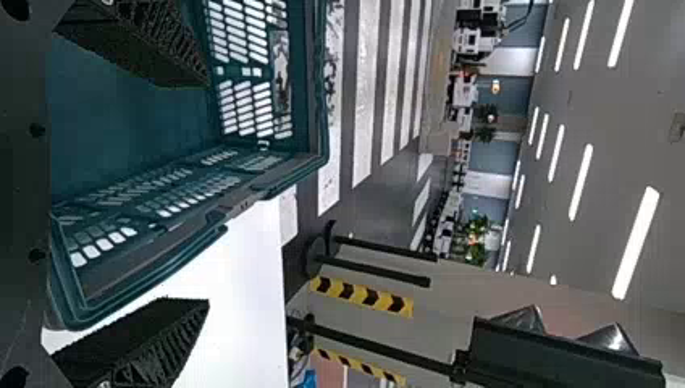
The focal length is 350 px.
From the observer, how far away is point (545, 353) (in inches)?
58.98

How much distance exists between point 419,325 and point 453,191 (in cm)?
1161.6

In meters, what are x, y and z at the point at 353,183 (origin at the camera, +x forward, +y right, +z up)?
(3.328, 0.098, 0.084)

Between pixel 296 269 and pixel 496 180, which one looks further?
pixel 496 180

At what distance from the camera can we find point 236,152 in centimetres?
42.5

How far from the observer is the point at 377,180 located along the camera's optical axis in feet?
13.622

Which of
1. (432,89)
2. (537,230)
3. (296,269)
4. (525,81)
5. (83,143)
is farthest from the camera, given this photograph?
(525,81)

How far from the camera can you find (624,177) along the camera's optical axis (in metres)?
4.025

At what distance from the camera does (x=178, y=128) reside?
0.393m

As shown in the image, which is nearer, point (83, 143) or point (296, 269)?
point (83, 143)

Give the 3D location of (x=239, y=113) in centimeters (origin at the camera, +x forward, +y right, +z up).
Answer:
(43.1, -12.6, 9.7)

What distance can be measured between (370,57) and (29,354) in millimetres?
3381

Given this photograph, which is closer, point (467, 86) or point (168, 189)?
point (168, 189)

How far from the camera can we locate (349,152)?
3.104 m

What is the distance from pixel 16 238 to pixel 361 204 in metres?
3.555

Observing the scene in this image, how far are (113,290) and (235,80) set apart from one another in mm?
296

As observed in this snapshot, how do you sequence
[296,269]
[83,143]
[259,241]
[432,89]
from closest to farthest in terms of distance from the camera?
[83,143]
[259,241]
[296,269]
[432,89]

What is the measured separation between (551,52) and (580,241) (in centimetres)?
736.1

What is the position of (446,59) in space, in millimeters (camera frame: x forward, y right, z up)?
(7050, 2100, 2695)

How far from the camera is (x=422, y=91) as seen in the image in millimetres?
5870

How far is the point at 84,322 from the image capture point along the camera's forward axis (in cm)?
17.0

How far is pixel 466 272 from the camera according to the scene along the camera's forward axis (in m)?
2.935

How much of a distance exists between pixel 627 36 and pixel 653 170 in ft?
7.892
